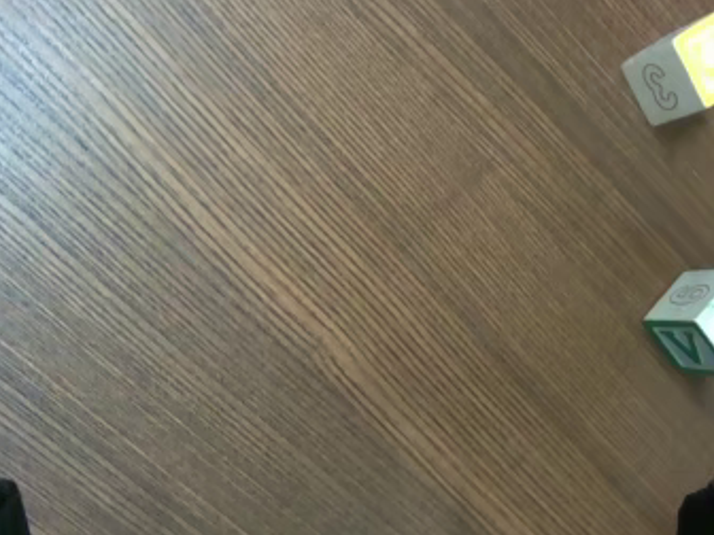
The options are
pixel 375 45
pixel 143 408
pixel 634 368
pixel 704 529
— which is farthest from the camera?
pixel 634 368

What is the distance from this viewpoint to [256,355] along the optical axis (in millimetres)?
233

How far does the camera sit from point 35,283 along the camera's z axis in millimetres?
214

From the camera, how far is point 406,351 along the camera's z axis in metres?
0.250

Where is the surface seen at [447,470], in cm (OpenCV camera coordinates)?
(3.3, 7.4, 25.1)

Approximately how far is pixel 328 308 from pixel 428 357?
42 millimetres

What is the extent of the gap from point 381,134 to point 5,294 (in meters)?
0.136

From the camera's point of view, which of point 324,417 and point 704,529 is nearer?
point 704,529

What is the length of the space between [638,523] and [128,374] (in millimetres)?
207

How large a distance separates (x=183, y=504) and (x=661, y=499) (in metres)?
0.191

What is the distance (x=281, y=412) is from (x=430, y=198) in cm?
9.4

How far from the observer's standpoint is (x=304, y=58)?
0.806ft

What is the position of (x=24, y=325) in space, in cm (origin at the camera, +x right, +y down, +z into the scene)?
(-10.2, 1.8, 21.2)

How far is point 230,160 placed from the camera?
0.771 feet

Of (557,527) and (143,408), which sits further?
(557,527)

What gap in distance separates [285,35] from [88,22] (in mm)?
65

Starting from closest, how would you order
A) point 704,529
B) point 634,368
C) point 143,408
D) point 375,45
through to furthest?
point 704,529
point 143,408
point 375,45
point 634,368

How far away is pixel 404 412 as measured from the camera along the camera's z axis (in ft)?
0.813

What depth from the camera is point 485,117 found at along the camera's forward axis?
26.6 cm

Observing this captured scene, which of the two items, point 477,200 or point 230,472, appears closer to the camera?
point 230,472

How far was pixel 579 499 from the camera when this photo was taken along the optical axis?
26.8 centimetres

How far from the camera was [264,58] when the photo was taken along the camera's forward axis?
241 mm

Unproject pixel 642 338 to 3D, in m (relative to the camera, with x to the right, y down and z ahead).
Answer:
(0.118, 0.029, 0.282)
